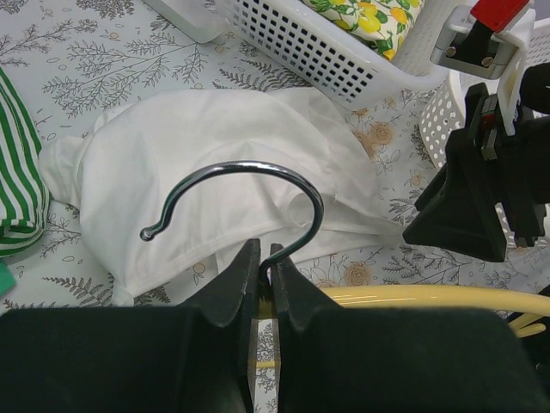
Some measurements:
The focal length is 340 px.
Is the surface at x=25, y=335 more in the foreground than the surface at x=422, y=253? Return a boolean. True
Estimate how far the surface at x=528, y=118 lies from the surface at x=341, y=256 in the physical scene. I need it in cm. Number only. 18.5
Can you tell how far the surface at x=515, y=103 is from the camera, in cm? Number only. 19.0
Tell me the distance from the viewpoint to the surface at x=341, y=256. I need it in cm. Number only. 33.2
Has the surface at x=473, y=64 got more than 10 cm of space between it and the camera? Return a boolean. True
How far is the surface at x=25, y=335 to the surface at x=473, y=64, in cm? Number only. 23.4
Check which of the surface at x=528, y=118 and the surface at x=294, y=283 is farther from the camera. surface at x=528, y=118
